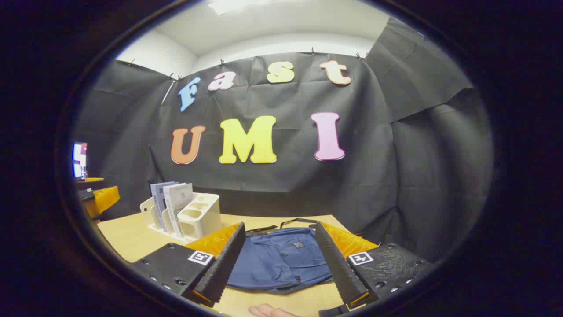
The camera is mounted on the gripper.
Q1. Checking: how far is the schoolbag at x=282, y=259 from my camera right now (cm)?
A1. 33.2

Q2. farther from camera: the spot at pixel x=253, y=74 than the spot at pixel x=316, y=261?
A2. Yes

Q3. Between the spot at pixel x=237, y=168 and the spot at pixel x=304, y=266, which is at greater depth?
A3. spot at pixel x=237, y=168

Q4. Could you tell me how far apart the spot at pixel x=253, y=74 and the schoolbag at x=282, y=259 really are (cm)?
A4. 120.0

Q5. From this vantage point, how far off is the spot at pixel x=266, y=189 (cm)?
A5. 76.5

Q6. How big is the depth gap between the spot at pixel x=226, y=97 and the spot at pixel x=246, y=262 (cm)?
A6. 49.9

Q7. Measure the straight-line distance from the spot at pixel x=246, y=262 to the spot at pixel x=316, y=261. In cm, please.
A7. 19.4

